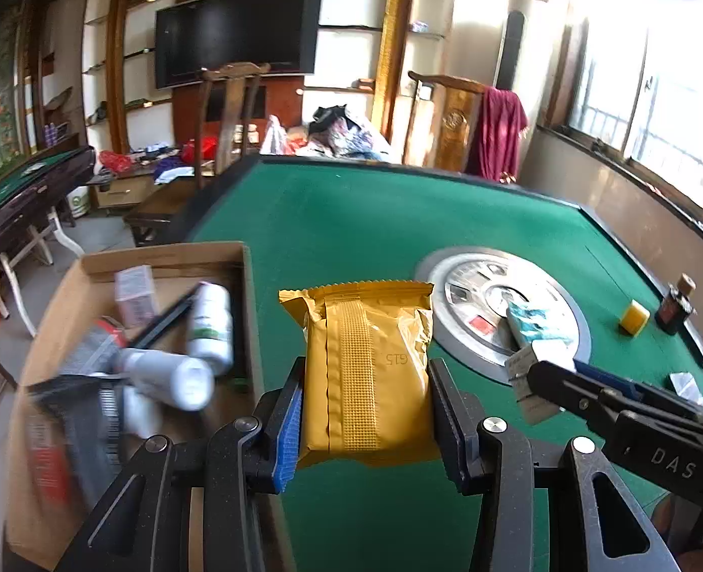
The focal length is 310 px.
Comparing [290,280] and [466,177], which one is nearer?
[290,280]

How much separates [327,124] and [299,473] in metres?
1.924

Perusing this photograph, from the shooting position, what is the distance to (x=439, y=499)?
0.538 ft

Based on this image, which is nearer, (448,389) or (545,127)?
(448,389)

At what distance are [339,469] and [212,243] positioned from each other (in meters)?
0.240

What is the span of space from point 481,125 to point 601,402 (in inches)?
51.13

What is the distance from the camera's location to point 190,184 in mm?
1189

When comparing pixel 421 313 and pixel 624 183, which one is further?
pixel 624 183

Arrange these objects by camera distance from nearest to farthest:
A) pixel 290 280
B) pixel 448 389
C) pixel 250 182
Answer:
pixel 448 389, pixel 290 280, pixel 250 182

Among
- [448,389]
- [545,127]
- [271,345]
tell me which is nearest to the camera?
[448,389]

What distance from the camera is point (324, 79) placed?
1.836 metres

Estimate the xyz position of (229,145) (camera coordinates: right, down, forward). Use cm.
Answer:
(-45.4, -51.7, 100.3)

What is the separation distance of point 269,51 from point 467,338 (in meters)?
2.174

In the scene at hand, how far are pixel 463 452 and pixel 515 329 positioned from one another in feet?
0.814

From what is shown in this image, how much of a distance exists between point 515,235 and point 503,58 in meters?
1.706

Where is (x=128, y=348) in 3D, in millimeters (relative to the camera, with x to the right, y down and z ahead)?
(-173, 47, 191)

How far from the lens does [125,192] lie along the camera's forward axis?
185.3 cm

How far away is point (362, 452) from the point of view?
0.283ft

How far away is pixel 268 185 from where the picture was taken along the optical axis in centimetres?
52.6

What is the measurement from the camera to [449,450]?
73 mm

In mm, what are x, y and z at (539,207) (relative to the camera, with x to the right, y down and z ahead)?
(417, -180, 588)

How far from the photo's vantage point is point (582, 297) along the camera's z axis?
34.6 centimetres

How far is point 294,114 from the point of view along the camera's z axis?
1.983 m
